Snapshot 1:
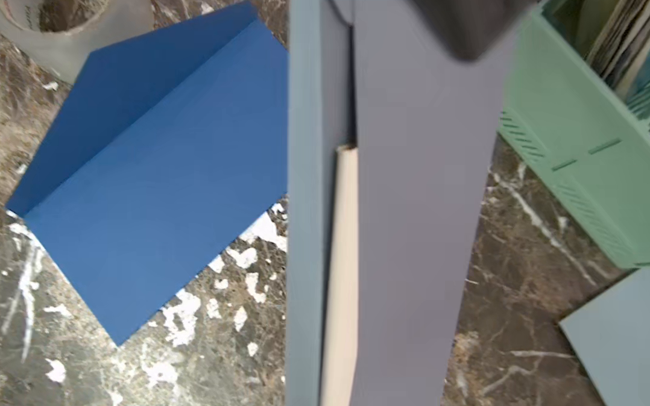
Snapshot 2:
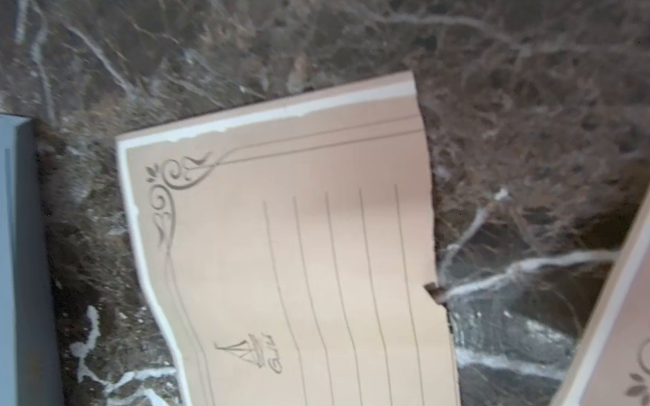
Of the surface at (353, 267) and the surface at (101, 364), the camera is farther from the surface at (101, 364).
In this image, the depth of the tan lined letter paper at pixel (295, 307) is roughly sixteen centimetres.
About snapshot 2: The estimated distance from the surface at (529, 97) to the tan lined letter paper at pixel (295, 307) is eleven centimetres.
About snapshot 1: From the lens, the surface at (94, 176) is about twenty-nine centimetres away.
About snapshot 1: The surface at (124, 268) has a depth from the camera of twenty-eight centimetres.
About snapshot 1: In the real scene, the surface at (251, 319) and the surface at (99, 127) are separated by sixteen centimetres, point to point.
